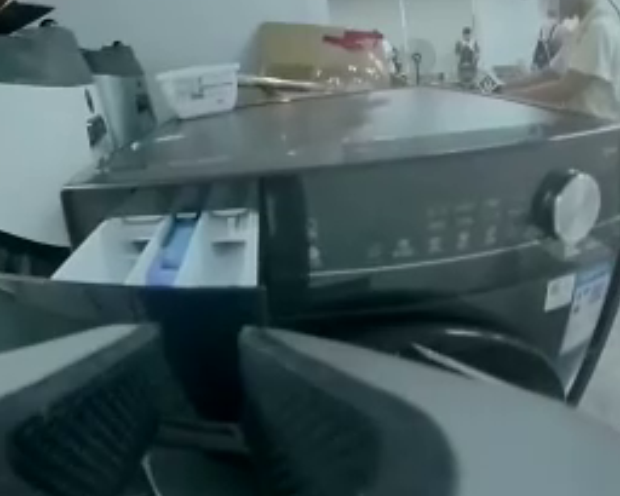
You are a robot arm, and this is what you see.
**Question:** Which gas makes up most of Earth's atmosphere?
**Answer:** Nitrogen

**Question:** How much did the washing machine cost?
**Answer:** Can't tell from the photo

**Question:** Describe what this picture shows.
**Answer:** A gripper is in front of a dark washing machine with its detergent drawer pulled open, and a white container and other items sit on or behind the top, with people in the background.

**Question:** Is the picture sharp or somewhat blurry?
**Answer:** Somewhat blurry

**Question:** How far off is pixel column 277, row 424 from whoever took this picture? Tell me briefly.
**Answer:** Roughly 98 mm.

**Question:** How far into the scene is the round door at column 509, row 371, counting from the camera? Tell me briefly.
**Answer:** About 370 mm.

**Question:** How much farther off is pixel column 446, row 1 than pixel column 122, row 136? Tell me briefly.
**Answer:** 3593 mm more distance.

**Question:** From where this photo was taken, how far away is pixel column 122, row 339? Answer in a sentence.
**Answer:** I'd say 91 mm.

